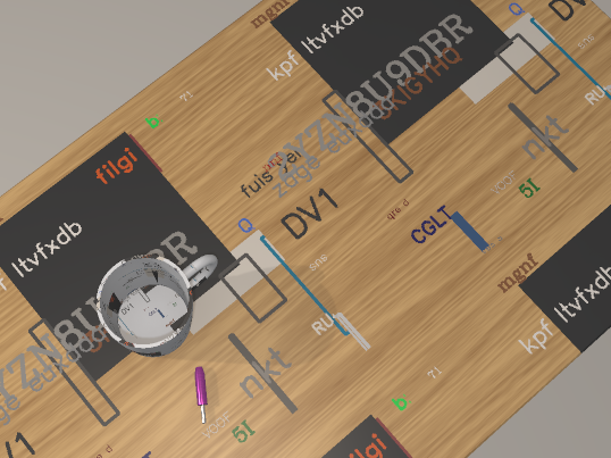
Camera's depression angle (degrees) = 72
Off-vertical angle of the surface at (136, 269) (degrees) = 4
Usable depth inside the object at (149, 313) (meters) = 0.079
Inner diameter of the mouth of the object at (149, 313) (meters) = 0.082
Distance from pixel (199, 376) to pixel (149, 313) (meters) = 0.082
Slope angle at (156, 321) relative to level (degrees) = 0
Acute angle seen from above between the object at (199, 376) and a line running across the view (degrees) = 83
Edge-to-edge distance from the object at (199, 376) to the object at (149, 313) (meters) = 0.027
